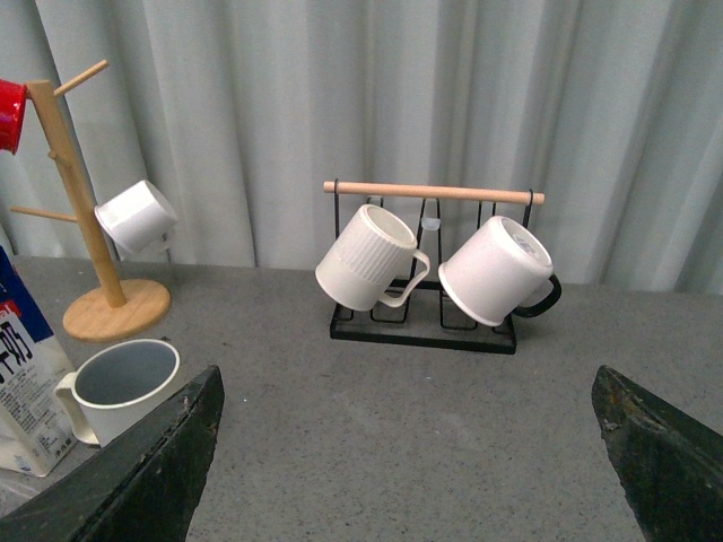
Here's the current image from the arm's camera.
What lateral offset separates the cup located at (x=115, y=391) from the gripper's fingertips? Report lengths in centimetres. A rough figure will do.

Left: 23 centimetres

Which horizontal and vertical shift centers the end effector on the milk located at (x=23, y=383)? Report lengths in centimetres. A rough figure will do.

Left: 29 centimetres, then down: 19 centimetres

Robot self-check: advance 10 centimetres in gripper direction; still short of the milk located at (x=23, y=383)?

Yes

